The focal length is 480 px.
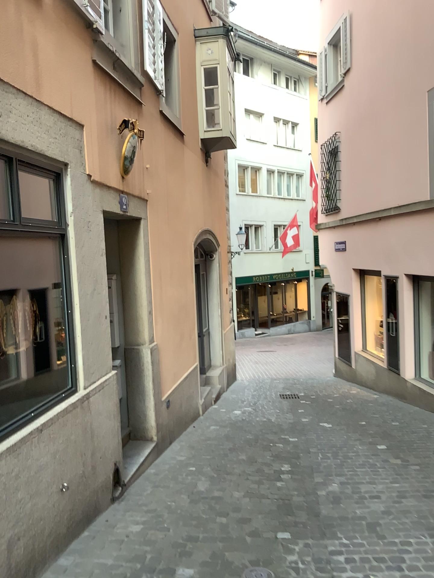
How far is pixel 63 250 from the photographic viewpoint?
3.54 m

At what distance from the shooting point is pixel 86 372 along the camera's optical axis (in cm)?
368

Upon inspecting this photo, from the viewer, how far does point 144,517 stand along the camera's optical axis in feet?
12.2

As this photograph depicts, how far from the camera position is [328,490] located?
13.7ft

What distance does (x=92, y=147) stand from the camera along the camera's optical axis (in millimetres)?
3879

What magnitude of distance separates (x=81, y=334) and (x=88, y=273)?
1.58 ft

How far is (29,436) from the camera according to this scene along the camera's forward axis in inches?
109

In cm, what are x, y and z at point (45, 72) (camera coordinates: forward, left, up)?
(317, 113, 141)

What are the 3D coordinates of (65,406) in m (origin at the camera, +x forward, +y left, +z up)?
(3.20, 1.01, -0.79)

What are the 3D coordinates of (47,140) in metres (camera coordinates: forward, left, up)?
(3.19, 1.12, 0.97)

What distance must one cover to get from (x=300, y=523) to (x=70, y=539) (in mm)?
1636

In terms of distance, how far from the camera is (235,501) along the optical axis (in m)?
3.99

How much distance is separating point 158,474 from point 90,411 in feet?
4.62

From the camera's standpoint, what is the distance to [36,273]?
10.9 feet

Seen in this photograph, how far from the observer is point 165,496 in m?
4.12

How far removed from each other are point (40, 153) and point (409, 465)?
14.0 feet

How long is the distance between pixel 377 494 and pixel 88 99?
3996 mm
